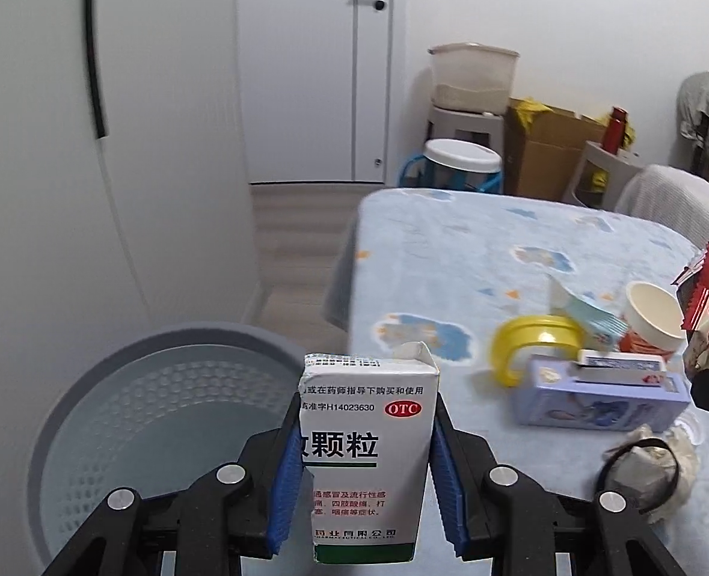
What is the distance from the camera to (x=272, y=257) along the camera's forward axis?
131.1 centimetres

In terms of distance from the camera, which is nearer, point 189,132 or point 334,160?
point 189,132

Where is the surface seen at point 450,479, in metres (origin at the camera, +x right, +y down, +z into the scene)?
(0.022, 0.044, 0.075)

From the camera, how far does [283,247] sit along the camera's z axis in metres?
1.365

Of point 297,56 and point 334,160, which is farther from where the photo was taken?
point 334,160

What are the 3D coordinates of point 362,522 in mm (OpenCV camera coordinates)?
(2, 70, 95)

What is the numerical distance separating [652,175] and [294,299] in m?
1.177

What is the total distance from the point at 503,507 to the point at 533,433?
0.660 feet

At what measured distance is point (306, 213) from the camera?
1.601m

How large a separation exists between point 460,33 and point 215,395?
175.3cm

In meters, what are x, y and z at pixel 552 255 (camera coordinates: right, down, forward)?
(0.261, -0.048, 0.440)

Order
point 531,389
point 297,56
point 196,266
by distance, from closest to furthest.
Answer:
point 531,389, point 196,266, point 297,56

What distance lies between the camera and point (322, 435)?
0.091 meters

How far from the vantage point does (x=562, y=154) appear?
1.329m

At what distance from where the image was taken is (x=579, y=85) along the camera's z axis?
139.2cm

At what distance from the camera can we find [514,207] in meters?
0.569

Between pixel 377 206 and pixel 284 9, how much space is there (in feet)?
4.828

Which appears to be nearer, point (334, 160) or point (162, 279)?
point (162, 279)

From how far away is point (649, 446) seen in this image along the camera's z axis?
0.520 feet

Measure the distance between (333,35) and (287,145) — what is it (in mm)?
611

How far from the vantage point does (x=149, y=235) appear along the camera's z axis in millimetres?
501

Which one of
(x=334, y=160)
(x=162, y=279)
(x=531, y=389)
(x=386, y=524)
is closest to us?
(x=386, y=524)

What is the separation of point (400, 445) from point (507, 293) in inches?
12.46
